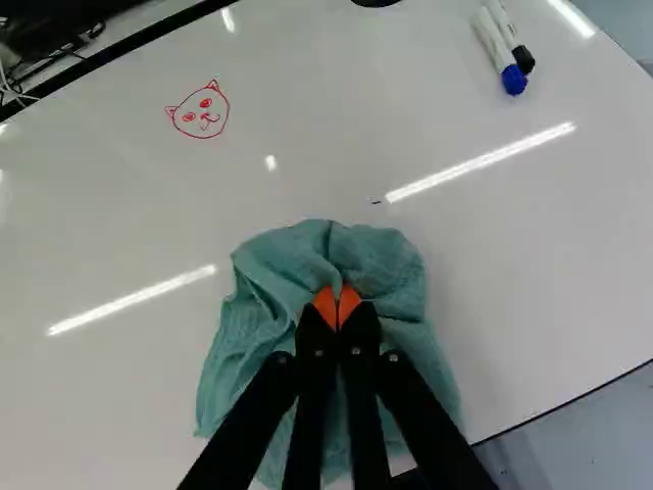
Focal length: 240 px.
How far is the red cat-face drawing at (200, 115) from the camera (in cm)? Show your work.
True size ≈ 7.0 cm
Edge pixels: (178, 129), (226, 100)
Size in the image = √((226 - 178)² + (129 - 100)²) = 56 px
Depth = focal length · true size / size in the image = 240 · 7.0 / 56 = 30.0 cm
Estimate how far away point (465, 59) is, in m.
0.272
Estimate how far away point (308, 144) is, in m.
0.269
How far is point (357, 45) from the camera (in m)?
0.299
